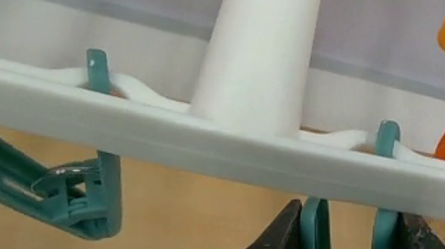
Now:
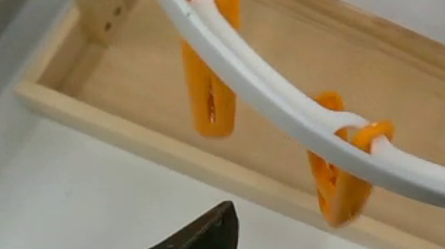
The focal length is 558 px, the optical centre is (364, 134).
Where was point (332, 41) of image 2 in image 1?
hidden
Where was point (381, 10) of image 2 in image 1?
hidden
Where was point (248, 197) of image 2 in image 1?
out of view
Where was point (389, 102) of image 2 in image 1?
[233, 194]
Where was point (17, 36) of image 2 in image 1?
out of view
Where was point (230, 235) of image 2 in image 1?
on the gripper
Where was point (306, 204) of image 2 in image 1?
out of view
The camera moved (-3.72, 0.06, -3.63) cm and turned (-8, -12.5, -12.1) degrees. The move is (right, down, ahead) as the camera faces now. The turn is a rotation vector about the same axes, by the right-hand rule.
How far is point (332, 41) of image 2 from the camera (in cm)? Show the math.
In image 1: hidden, so can't triangulate
Estimated depth ≈ 65.0 cm
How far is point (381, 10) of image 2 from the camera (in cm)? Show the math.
In image 1: hidden, so can't triangulate
Estimated depth ≈ 69.0 cm
